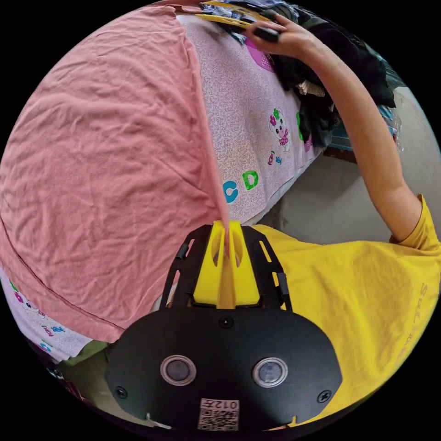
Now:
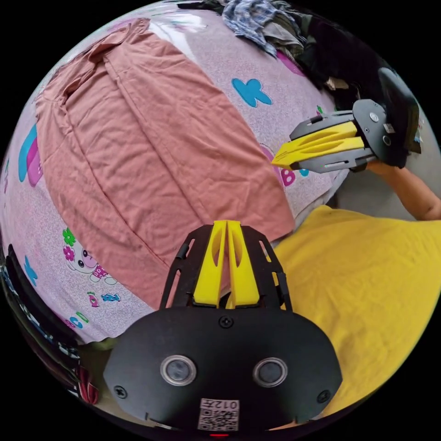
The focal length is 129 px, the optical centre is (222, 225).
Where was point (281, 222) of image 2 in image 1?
hidden
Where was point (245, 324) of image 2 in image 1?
on the gripper
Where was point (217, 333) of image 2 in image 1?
on the gripper
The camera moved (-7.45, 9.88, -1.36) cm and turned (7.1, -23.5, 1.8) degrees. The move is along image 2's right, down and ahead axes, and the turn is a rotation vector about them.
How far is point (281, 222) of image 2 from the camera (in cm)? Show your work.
Same point in image 1: hidden, so can't triangulate
Estimated depth ≈ 22.4 cm
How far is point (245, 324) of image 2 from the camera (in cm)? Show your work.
Same point in image 1: it moves with the camera, so can't triangulate
Estimated depth ≈ 4.5 cm
